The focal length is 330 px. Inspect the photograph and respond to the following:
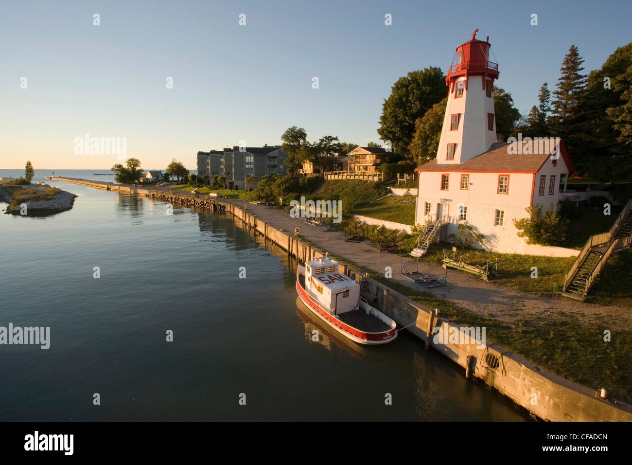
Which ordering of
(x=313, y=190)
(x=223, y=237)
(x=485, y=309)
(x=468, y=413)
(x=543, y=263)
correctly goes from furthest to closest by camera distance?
(x=313, y=190)
(x=223, y=237)
(x=543, y=263)
(x=485, y=309)
(x=468, y=413)

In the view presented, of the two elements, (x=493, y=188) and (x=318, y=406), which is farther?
(x=493, y=188)

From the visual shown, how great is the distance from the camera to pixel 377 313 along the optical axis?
22344 mm

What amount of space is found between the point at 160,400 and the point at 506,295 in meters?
21.9

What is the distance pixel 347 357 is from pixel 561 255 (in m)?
19.2

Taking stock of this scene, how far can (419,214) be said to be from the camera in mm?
36562

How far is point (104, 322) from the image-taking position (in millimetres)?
23844

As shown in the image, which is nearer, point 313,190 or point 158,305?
point 158,305

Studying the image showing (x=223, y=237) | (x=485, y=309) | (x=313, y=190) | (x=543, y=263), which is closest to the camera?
(x=485, y=309)

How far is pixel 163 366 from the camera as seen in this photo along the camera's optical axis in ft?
61.4

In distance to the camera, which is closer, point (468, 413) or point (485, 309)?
point (468, 413)

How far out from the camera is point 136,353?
65.6 ft

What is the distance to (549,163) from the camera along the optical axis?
1116 inches

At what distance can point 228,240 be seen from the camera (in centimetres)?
5003

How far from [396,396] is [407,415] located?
131 centimetres

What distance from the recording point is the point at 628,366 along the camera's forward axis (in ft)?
47.3

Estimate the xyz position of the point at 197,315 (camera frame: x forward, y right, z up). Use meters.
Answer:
(24.84, -9.02, -6.29)

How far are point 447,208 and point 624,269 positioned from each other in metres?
14.6

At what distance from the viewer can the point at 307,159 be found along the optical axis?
7894 centimetres

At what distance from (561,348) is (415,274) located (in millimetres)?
11312

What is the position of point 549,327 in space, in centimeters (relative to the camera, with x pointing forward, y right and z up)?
(1767, 1258, -513)

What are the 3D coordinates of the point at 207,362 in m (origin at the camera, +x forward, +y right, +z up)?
(19.08, -6.33, -7.58)
